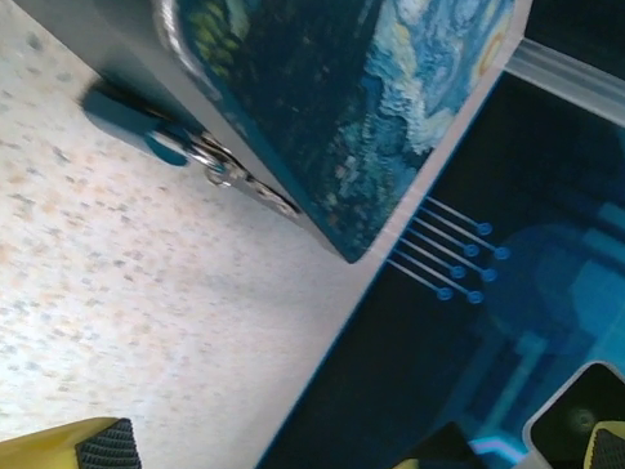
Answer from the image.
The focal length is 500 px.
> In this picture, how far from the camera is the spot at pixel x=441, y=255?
About 71.6 cm.
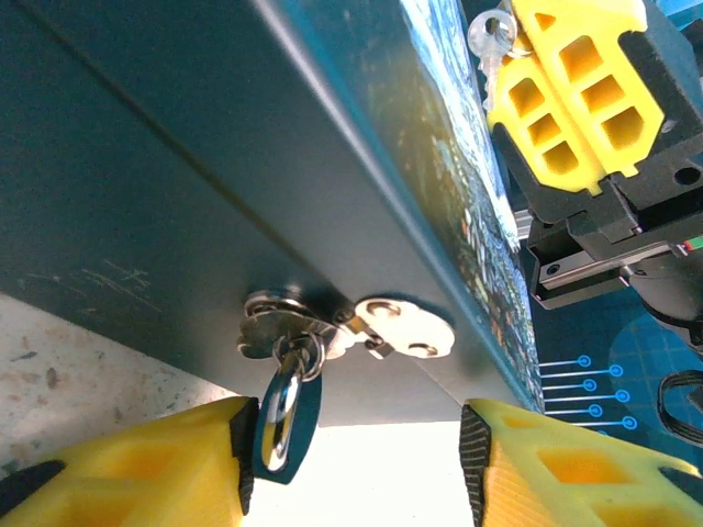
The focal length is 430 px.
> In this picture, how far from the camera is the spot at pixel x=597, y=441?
About 7.0 cm.
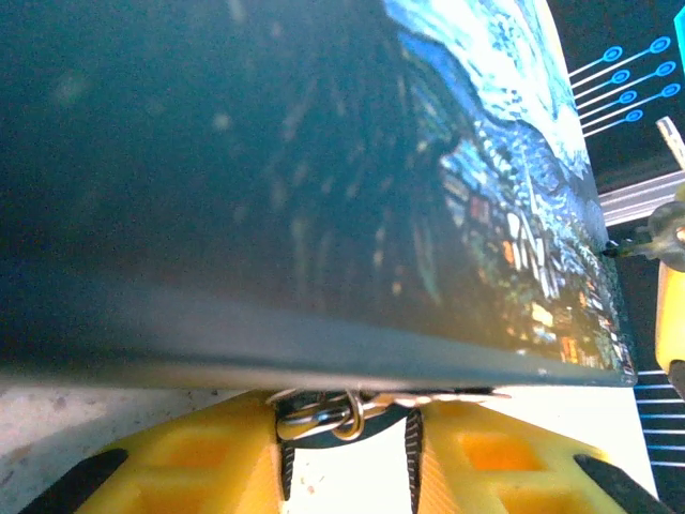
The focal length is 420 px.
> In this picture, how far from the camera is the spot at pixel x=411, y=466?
About 8.5 cm.
